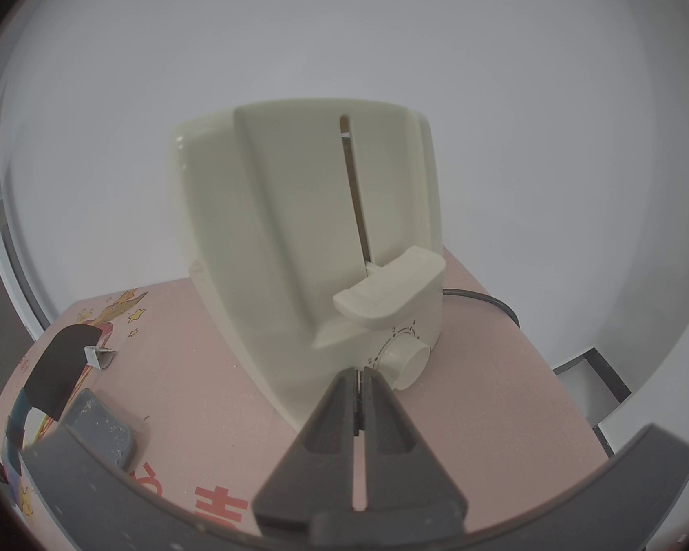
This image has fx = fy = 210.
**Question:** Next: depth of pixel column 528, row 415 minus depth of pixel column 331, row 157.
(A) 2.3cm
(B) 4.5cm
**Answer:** A

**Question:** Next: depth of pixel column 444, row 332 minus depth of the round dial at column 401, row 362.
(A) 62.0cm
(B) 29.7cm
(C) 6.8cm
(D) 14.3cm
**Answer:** C

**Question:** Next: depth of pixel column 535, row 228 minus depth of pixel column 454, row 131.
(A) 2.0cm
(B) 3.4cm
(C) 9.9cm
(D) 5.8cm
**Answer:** D

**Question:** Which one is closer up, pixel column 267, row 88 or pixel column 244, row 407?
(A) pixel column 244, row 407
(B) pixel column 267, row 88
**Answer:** A

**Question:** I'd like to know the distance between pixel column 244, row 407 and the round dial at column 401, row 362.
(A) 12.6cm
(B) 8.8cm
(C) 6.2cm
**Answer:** A

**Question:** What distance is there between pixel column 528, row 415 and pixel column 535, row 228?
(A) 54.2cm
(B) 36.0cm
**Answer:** B

